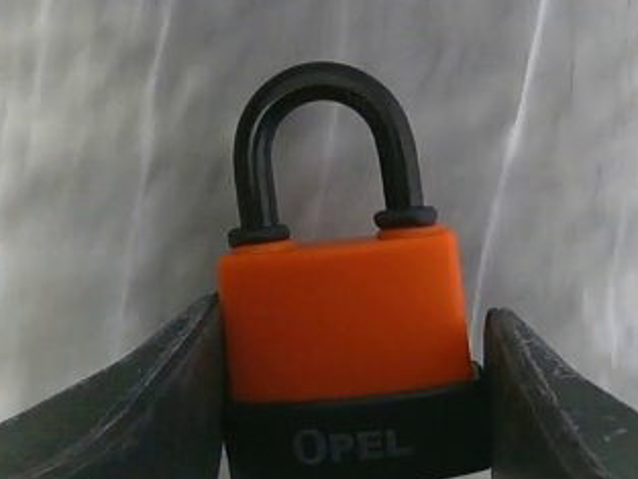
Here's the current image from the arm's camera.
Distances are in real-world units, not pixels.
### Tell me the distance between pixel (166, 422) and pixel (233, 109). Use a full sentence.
A straight line from pixel (166, 422) to pixel (233, 109) would be 7.1 cm long.

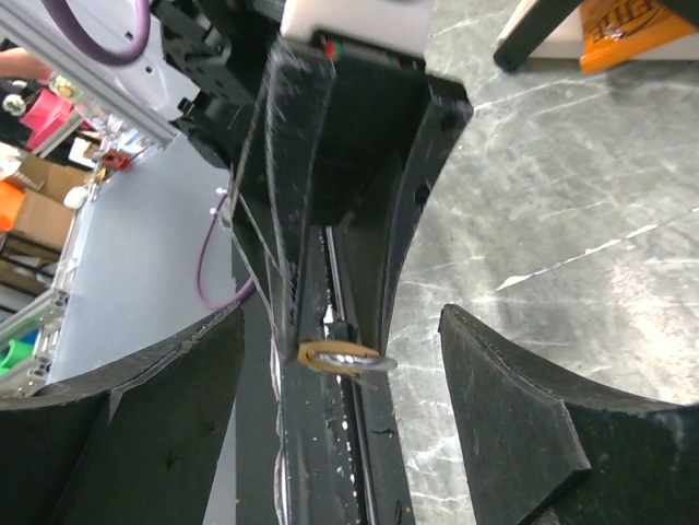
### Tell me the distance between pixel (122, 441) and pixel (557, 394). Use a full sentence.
A straight line from pixel (122, 441) to pixel (557, 394) would be 7.5 cm long.

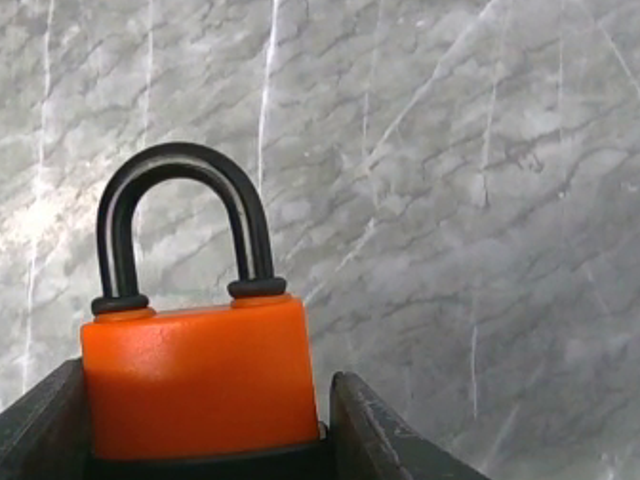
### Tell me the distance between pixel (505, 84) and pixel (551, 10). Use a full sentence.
A straight line from pixel (505, 84) to pixel (551, 10) would be 2.8 cm long.

